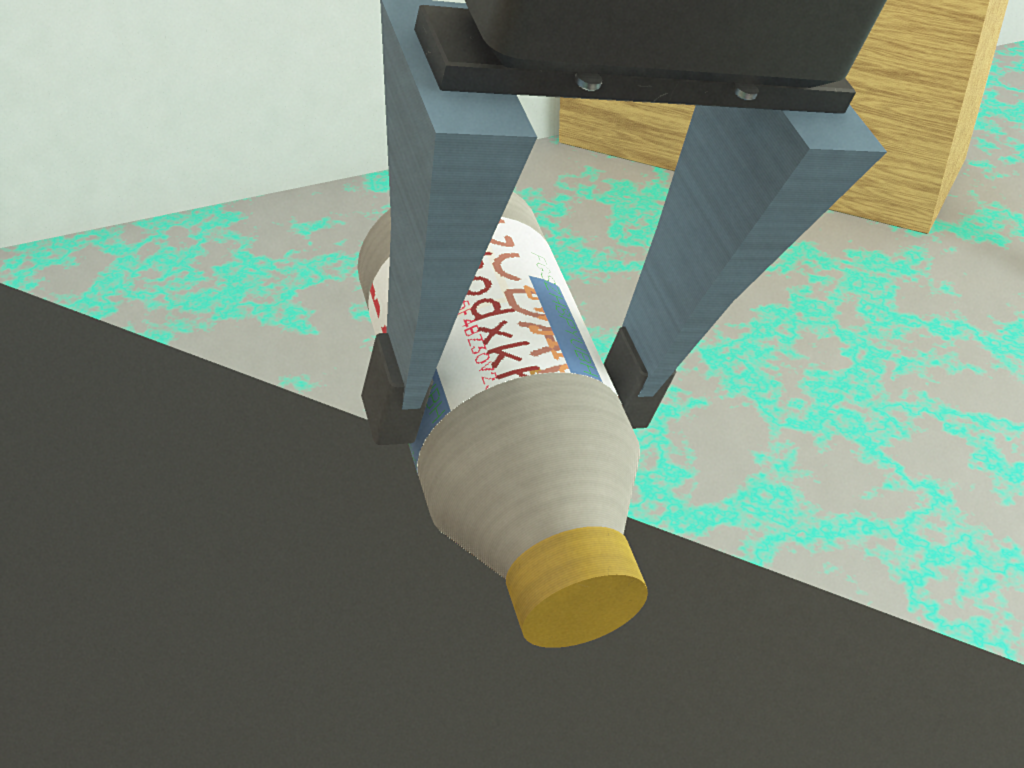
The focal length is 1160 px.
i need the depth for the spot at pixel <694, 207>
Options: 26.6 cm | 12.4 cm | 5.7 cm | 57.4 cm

26.6 cm

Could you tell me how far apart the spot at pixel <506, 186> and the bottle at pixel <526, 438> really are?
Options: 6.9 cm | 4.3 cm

6.9 cm

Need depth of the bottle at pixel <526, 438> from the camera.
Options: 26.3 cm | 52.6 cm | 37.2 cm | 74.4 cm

26.3 cm

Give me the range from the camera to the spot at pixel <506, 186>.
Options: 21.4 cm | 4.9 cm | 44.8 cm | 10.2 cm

21.4 cm

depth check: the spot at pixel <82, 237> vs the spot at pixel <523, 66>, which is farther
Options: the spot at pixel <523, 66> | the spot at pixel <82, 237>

the spot at pixel <82, 237>

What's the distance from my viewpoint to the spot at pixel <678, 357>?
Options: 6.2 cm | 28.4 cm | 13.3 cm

28.4 cm

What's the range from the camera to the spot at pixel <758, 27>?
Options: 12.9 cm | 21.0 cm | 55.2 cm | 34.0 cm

21.0 cm

